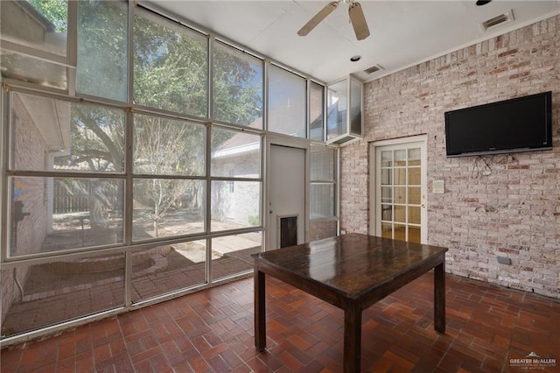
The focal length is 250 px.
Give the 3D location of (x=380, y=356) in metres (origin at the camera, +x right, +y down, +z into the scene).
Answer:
(0.78, 1.33, 1.92)

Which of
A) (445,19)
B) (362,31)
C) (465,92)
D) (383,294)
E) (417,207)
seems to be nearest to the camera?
(383,294)

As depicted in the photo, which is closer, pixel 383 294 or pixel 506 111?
pixel 383 294

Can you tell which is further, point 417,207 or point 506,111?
point 417,207

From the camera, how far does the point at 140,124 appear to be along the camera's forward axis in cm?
273

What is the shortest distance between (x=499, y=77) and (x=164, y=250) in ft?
15.7

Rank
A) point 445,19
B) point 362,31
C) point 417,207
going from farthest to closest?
point 417,207, point 445,19, point 362,31

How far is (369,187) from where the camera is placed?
467 cm

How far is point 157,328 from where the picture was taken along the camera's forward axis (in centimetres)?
231

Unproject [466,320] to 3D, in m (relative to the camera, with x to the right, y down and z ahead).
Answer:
(1.84, 1.31, 2.42)

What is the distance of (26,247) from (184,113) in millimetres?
1980

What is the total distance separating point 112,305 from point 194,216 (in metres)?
1.23

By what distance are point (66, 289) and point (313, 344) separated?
240 centimetres

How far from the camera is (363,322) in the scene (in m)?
2.39

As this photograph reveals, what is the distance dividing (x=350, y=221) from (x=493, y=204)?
2240mm

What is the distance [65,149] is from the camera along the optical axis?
232cm

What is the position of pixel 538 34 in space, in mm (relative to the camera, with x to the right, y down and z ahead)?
(3103, -1822, 2945)

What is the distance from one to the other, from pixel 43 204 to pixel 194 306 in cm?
175

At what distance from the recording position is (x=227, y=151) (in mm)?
3459

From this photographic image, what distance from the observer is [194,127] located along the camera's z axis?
124 inches

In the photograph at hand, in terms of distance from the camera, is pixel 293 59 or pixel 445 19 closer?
pixel 445 19

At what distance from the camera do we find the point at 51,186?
7.39 ft

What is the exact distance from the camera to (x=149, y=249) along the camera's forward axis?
9.23 ft
